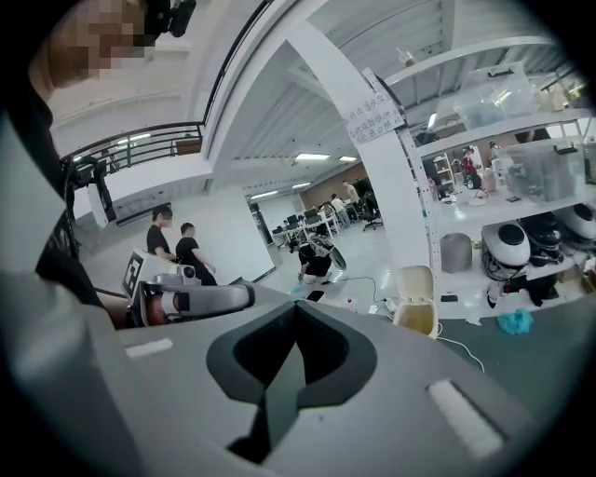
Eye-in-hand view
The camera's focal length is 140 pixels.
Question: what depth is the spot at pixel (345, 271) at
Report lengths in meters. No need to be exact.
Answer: roughly 2.55 m

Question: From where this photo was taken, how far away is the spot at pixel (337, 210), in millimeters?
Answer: roughly 4980 mm

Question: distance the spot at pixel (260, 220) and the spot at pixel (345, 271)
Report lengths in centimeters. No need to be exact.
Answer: roughly 335 cm

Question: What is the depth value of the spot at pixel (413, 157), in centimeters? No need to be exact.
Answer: roughly 55 cm

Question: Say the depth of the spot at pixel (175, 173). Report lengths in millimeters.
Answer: roughly 1879 mm

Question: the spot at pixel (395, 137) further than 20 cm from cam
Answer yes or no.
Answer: yes

